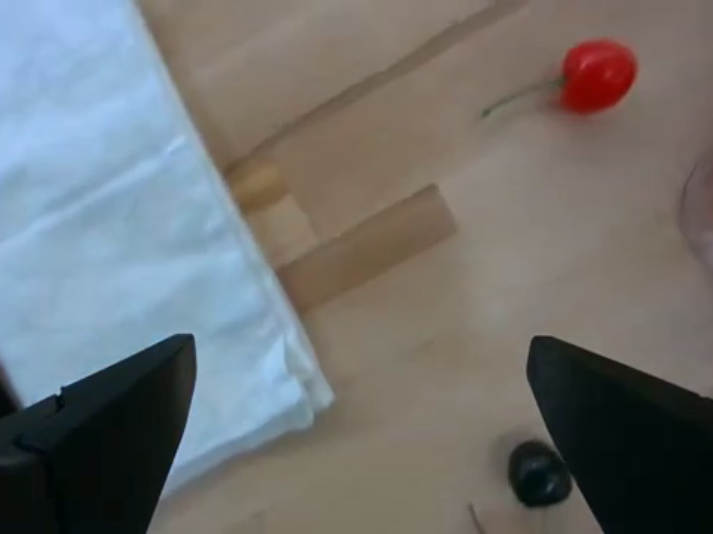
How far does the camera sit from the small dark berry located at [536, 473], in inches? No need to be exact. 7 inches.
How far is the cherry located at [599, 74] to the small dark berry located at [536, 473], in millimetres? 150 millimetres.
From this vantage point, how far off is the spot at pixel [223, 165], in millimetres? 194 millimetres.
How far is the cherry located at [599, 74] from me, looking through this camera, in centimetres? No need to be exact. 18 centimetres.
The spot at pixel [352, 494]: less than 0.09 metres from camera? Nope.
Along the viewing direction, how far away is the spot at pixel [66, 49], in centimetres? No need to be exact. 18 centimetres.
